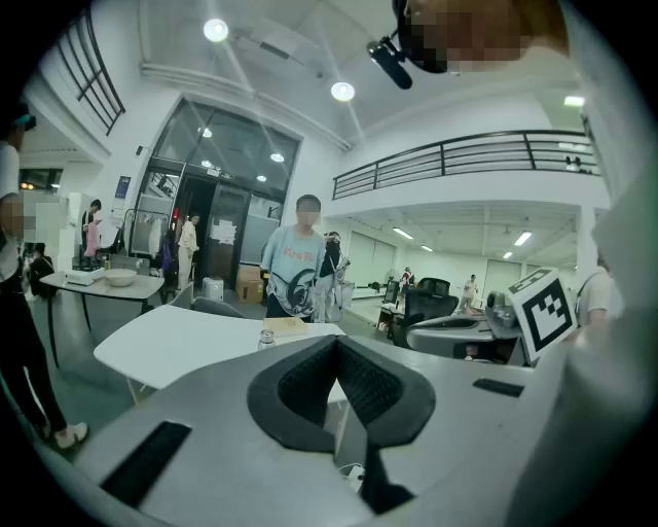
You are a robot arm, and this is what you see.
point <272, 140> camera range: 331.0 cm
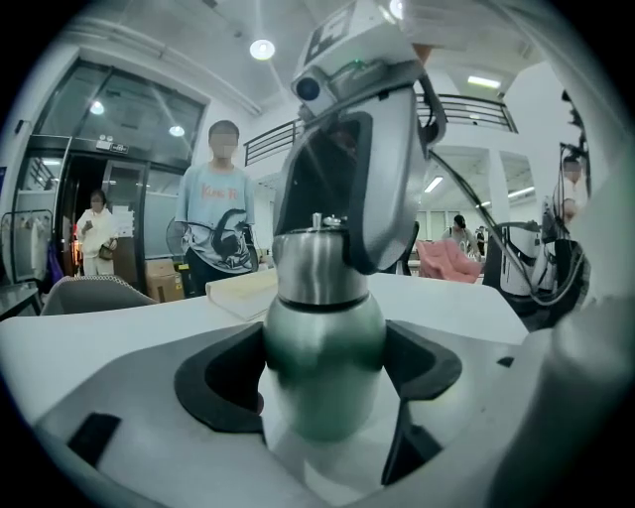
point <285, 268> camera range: 7.2 cm
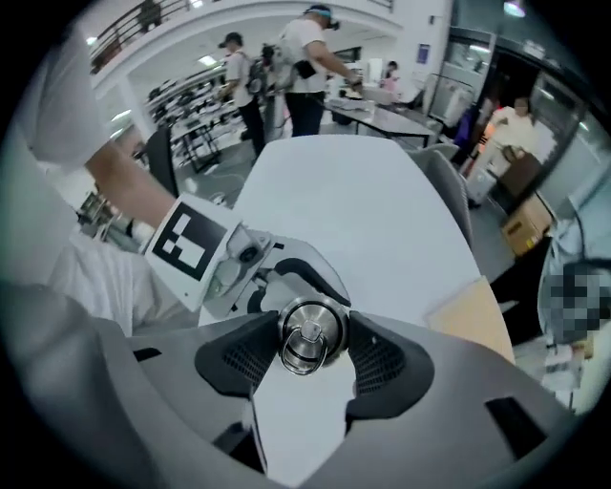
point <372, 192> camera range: 34.1 cm
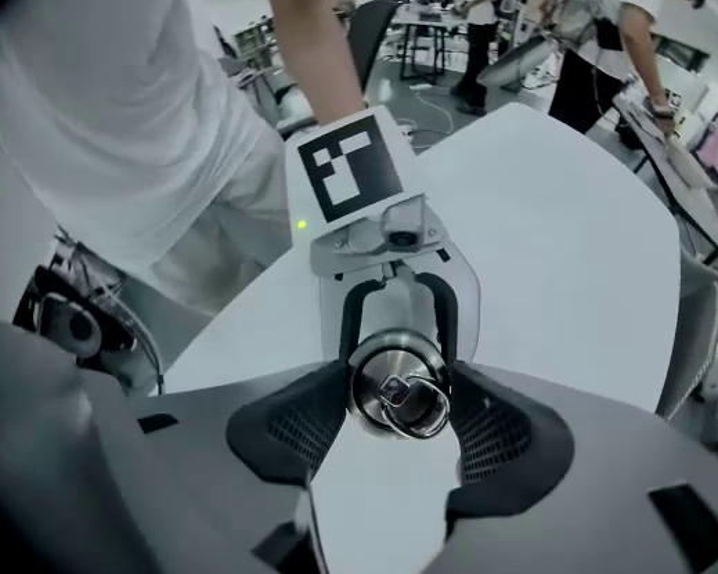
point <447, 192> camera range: 27.2 cm
